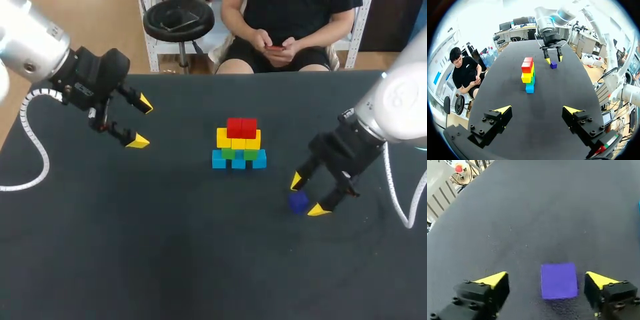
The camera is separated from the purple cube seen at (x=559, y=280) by 10 centimeters.
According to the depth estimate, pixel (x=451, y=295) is 13 centimeters from the camera.
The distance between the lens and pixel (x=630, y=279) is 12 centimeters.
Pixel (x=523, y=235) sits 16 centimeters from the camera.
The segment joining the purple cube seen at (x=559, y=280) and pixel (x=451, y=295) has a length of 13 centimeters.
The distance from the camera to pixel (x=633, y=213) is 16 centimeters.
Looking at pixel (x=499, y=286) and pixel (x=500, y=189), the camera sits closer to pixel (x=499, y=286).
